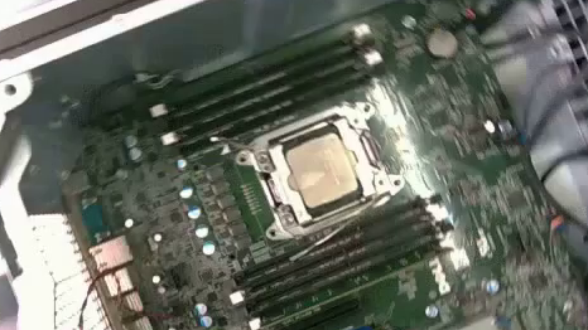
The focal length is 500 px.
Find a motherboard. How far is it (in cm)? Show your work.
Location: (321, 204)
Endpoints: (123, 318), (535, 176)
Size in pixels = sqrt((535 - 123)^2 + (318 - 176)^2) = 436 px
Real size: about 30.0 cm
Distance from the camera = focal length * real size / size in pixels = 500 * 30.0 / 436 = 34.4 cm
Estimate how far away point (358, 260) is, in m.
0.345
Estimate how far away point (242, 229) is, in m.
0.345
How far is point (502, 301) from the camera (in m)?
0.346
